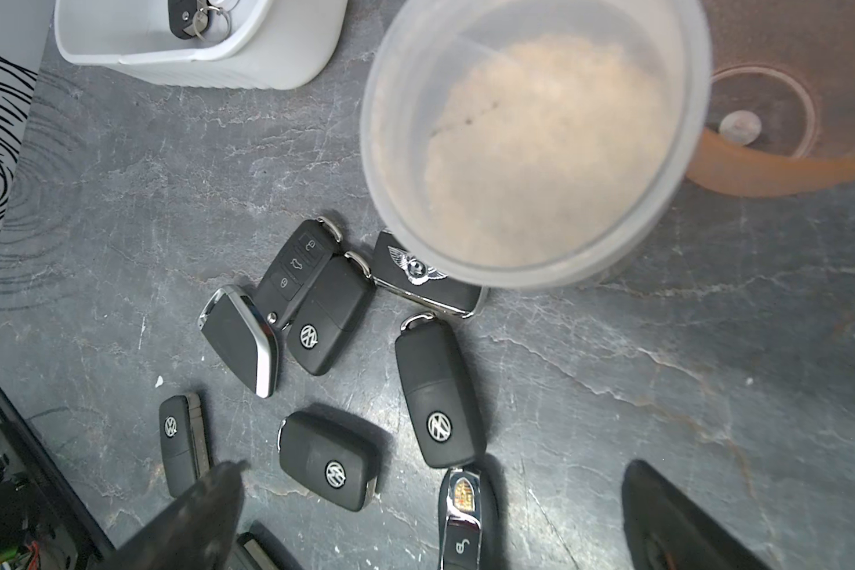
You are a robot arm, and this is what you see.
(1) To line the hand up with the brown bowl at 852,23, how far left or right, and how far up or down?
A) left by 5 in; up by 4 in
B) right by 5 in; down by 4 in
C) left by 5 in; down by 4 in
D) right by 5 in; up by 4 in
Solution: D
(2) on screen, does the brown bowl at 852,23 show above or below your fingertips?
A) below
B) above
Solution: B
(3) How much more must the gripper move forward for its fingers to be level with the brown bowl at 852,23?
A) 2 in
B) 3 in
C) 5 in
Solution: B
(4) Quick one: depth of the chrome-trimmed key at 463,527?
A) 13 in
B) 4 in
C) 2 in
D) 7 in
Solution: D
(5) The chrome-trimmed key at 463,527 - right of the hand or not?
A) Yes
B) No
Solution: A
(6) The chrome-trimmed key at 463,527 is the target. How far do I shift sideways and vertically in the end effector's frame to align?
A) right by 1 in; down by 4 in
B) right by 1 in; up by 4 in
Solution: A
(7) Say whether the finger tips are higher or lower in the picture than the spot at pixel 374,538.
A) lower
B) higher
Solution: B
